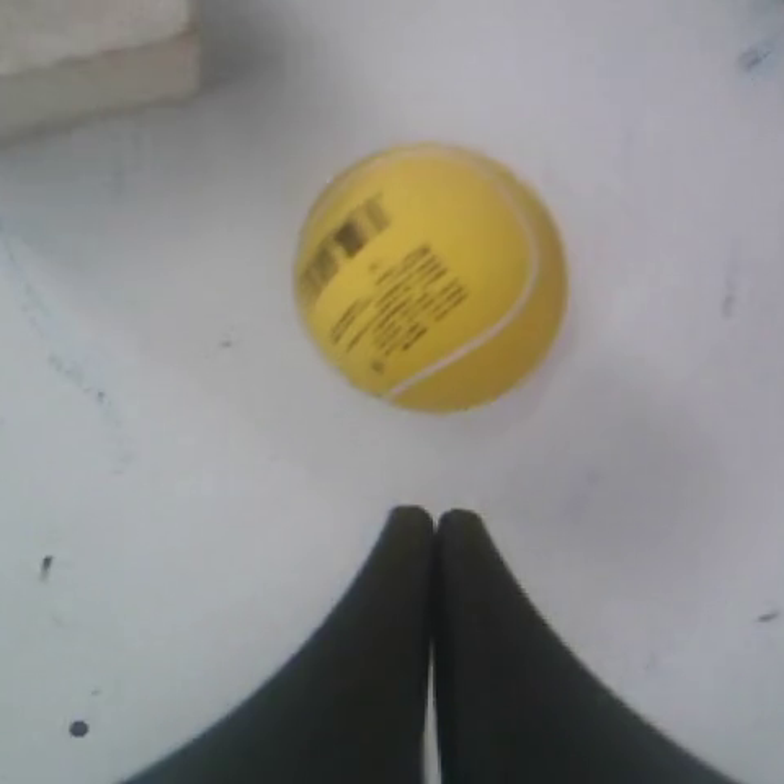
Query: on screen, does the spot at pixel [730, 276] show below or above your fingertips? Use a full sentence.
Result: In the photo, the spot at pixel [730, 276] is above the fingertips.
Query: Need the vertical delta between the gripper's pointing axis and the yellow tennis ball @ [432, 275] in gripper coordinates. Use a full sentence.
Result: In the wrist view, the vertical jog that puts the tool tip in line with the yellow tennis ball @ [432, 275] is 33 mm up.
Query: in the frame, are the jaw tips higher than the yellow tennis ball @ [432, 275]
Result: No.
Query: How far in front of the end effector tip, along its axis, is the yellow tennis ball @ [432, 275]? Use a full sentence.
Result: The yellow tennis ball @ [432, 275] lies ahead of the gripper tips, along the gripper axis, by 48 mm.
